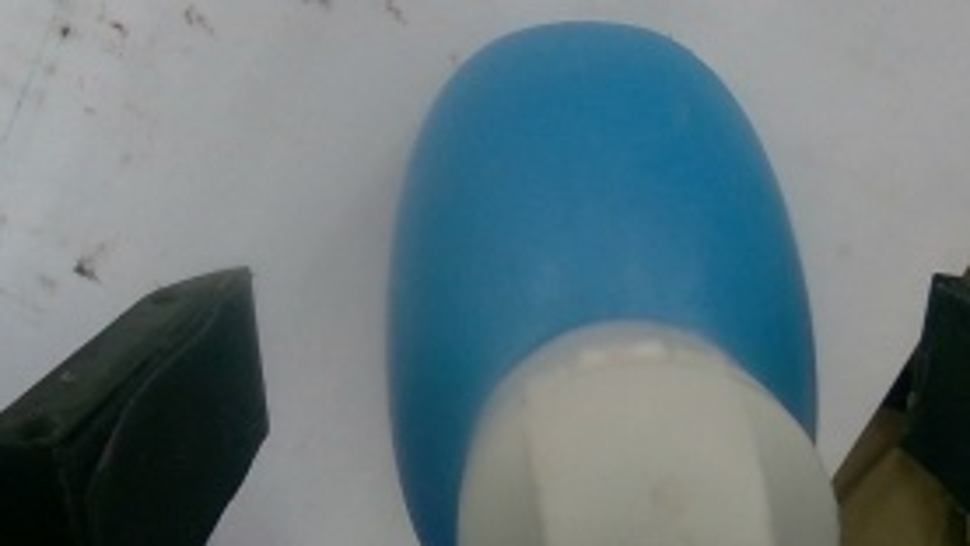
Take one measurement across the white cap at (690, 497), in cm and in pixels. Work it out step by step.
Real size ≈ 2.9 cm
Edge pixels: (463, 497), (831, 497)
Size in the image = 831 - 463 = 368 px
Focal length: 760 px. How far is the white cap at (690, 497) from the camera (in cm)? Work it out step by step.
Distance from the camera = focal length × real size / size in the image = 760 × 2.9 / 368 = 6.0 cm
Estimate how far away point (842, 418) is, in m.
0.26
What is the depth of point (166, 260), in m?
0.25
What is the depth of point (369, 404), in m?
0.26
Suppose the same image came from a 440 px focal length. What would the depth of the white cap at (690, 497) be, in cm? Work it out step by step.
Distance from the camera = focal length × real size / size in the image = 440 × 2.9 / 368 = 3.5 cm
